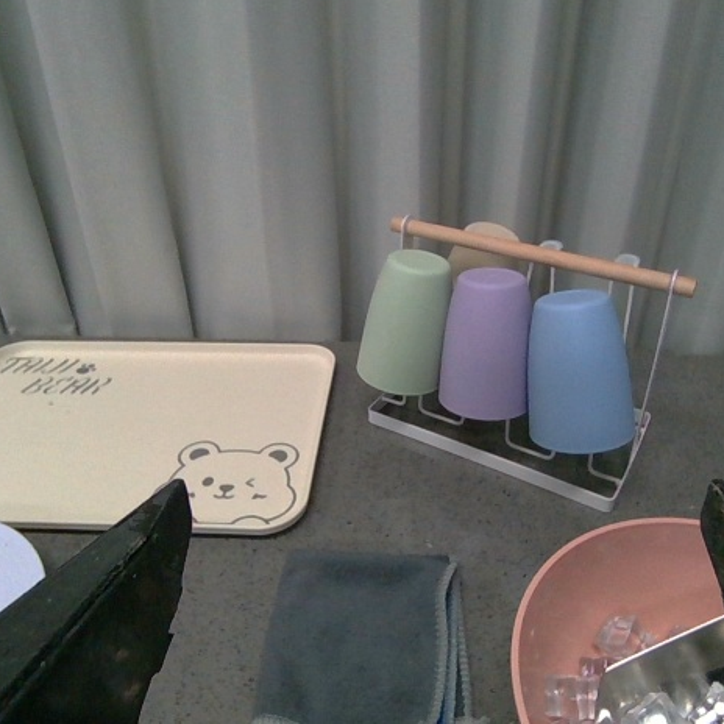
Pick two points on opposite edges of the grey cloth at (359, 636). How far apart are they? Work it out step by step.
True size ~ 12.3 cm
Endpoints: (266, 636), (464, 636)
Apparent size = 464 - 266 = 198 px
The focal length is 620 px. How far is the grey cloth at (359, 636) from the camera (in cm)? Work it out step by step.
Distance from the camera = focal length * true size / apparent size = 620 * 12.3 / 198 = 38.5 cm
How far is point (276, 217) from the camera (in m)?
0.65
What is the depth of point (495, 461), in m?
0.53
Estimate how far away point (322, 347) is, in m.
0.71
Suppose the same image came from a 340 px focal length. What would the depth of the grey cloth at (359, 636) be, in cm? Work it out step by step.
Distance from the camera = focal length * true size / apparent size = 340 * 12.3 / 198 = 21.1 cm
